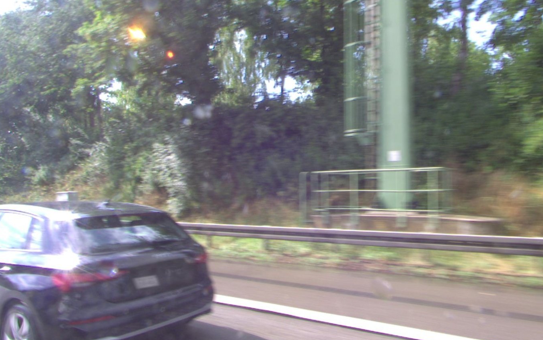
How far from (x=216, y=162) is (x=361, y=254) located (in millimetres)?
8797

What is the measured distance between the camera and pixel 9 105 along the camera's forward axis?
30569 mm

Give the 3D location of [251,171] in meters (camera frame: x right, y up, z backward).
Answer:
(-0.78, -0.04, -15.70)

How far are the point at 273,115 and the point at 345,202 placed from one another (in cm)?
545

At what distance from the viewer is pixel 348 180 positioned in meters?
13.3

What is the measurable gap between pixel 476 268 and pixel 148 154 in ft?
54.9

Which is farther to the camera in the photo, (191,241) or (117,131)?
(117,131)

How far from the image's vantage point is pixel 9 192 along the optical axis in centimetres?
2745

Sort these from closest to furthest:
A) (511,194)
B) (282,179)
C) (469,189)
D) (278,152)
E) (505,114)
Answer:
(511,194), (469,189), (505,114), (282,179), (278,152)

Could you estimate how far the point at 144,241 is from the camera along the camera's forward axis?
11.8 feet

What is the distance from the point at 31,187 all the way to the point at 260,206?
19922mm

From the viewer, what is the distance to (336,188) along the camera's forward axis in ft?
42.4

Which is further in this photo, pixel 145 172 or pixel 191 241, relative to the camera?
pixel 145 172

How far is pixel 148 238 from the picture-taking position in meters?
3.96

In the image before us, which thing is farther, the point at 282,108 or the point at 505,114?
the point at 282,108

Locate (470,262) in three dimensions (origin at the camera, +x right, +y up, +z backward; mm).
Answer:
(3888, -1728, -7393)

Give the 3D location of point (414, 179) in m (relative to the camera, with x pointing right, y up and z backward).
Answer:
(4.32, -0.26, -11.67)

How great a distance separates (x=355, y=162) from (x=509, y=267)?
6.83 metres

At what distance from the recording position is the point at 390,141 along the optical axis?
33.0 ft

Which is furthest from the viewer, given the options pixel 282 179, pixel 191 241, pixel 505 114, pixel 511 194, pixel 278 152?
pixel 278 152

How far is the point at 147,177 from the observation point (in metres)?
18.2

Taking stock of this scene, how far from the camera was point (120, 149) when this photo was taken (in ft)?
73.5

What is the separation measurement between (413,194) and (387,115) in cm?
210
